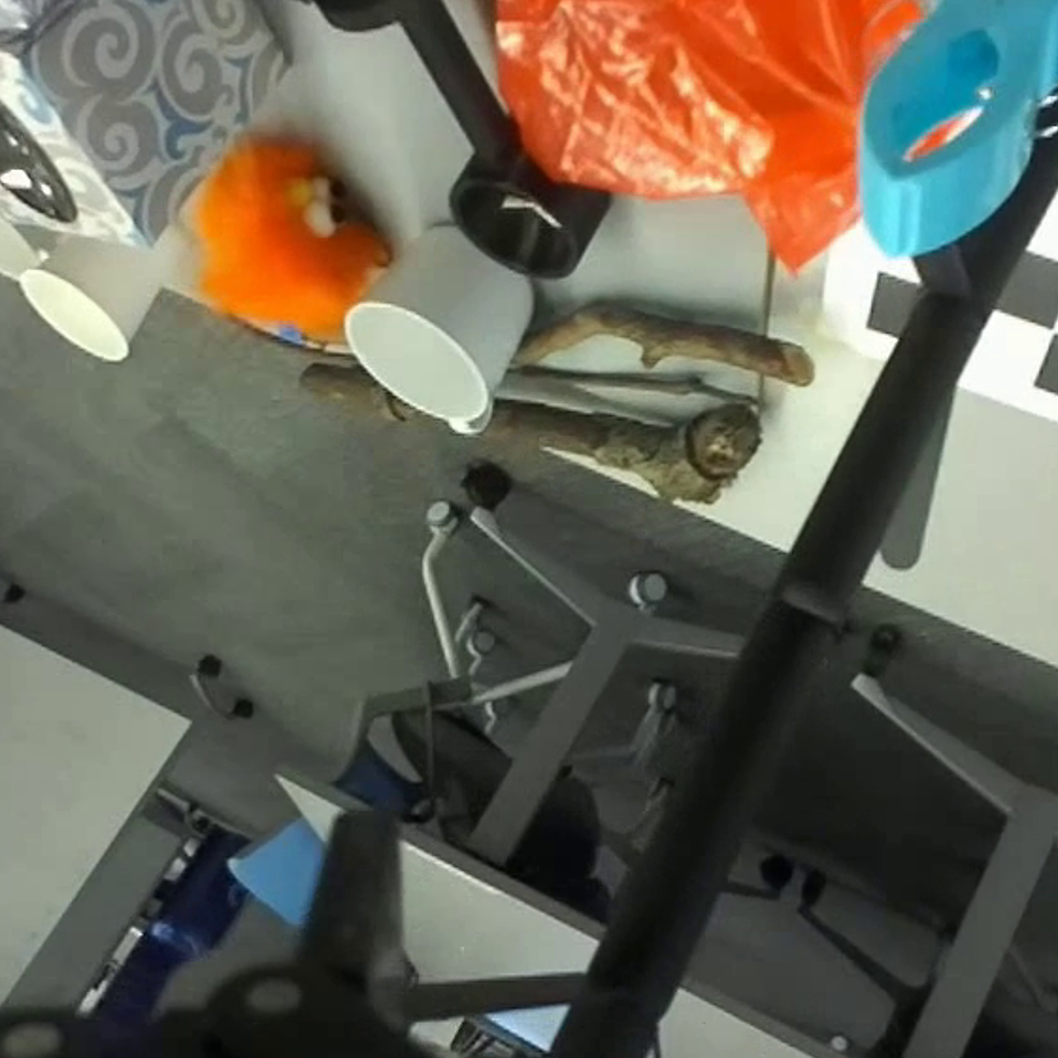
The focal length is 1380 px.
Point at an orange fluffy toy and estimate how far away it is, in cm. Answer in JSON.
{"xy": [297, 257], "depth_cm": 76.4}
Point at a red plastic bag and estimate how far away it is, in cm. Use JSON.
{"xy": [683, 97], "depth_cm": 55.4}
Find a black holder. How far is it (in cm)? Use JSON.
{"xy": [523, 215], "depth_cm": 66.3}
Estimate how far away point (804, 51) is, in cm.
51.5
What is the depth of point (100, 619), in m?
5.606
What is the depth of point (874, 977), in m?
2.903
